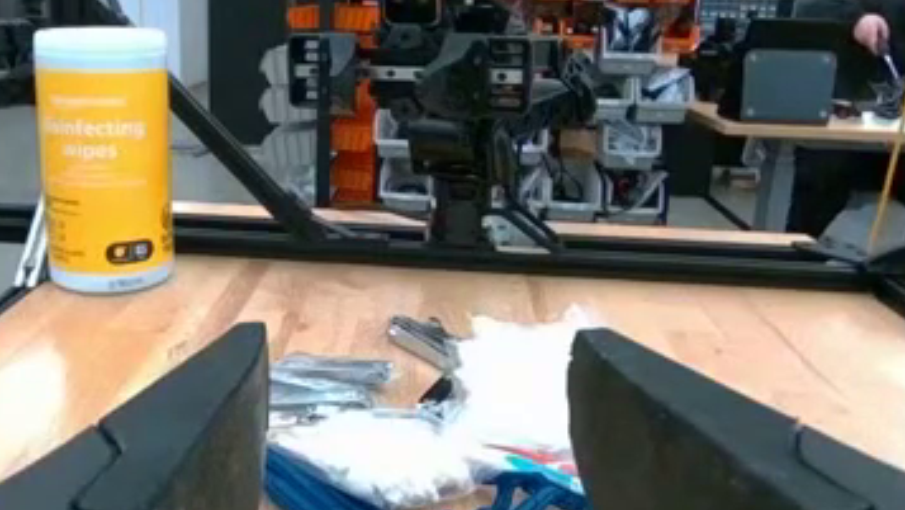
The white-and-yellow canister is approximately 4.1 in in width.
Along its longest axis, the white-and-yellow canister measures 8.5 in.
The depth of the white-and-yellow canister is 25.3 in.
